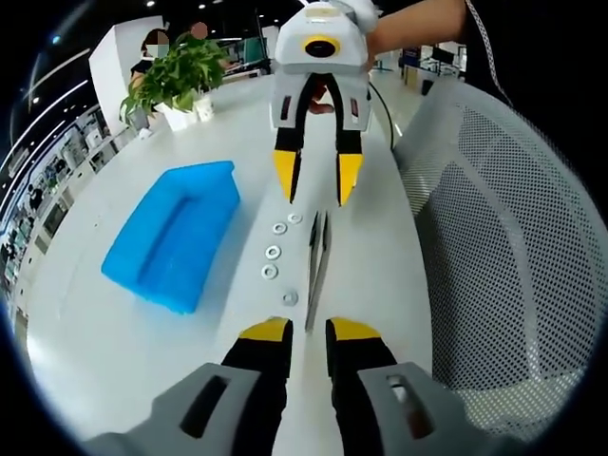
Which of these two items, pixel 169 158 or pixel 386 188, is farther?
pixel 169 158

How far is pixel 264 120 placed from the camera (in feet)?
1.40

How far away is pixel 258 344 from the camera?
8.1 cm

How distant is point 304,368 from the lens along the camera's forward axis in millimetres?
119

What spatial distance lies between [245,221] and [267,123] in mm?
301

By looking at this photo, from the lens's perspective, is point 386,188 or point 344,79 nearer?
point 344,79

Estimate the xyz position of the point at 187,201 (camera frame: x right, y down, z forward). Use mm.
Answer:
(-169, -37, 245)

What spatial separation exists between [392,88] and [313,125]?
4584 millimetres

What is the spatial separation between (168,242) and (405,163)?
1.187 ft

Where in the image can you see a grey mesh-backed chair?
[503, 247]

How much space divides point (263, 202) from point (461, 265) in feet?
0.75

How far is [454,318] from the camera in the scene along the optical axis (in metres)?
0.13

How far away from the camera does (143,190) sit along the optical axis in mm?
297

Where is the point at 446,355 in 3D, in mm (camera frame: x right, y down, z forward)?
(123, 113, 117)

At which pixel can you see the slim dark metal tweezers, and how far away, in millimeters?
(315, 267), 174 millimeters

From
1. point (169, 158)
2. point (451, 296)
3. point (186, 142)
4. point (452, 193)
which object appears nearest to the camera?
point (451, 296)

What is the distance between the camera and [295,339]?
13.4 centimetres

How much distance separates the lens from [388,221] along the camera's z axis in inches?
7.83

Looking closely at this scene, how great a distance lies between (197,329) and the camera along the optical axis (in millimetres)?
139
